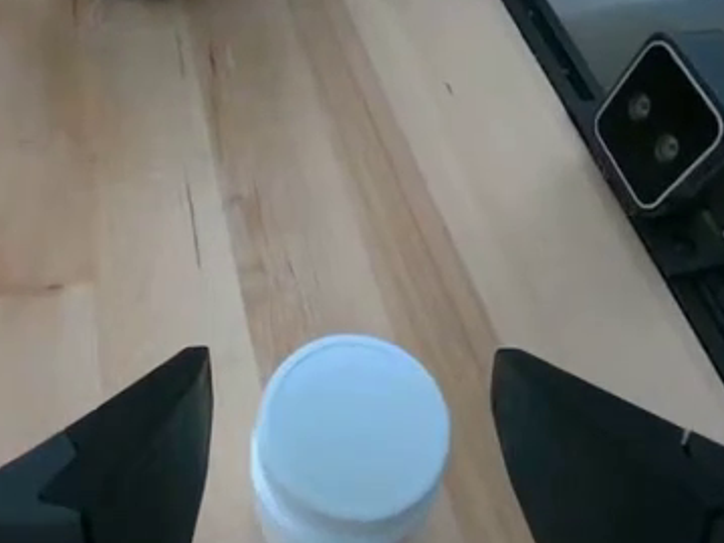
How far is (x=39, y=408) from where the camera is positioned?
0.183 meters

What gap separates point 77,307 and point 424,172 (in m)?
0.131

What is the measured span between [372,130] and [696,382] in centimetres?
14.0

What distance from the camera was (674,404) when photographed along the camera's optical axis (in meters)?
0.213

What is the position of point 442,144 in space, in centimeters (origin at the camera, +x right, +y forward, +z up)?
(3.0, 25.4, 4.9)

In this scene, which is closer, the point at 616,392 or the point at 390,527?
the point at 390,527

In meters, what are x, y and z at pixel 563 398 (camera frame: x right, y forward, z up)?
(0.026, 0.088, -0.016)

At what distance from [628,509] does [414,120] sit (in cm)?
20.3

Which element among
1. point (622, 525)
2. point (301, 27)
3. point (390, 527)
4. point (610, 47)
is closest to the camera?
point (622, 525)

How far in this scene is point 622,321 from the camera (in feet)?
0.738

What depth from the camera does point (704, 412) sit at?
213 mm

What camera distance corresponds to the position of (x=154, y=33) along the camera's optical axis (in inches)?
10.39

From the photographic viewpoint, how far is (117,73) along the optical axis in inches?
9.87

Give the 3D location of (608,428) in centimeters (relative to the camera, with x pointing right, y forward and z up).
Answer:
(2.8, 7.9, -1.8)

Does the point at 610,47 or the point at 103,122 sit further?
the point at 610,47

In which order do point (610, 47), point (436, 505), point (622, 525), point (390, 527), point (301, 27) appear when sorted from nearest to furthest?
1. point (622, 525)
2. point (390, 527)
3. point (436, 505)
4. point (301, 27)
5. point (610, 47)

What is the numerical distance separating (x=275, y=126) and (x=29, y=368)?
0.124 m

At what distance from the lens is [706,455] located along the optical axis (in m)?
0.073

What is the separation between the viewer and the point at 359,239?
22.7 centimetres

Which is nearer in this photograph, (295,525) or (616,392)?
(295,525)

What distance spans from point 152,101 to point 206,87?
0.073 ft

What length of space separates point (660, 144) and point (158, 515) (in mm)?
204

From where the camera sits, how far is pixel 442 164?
24.9 centimetres
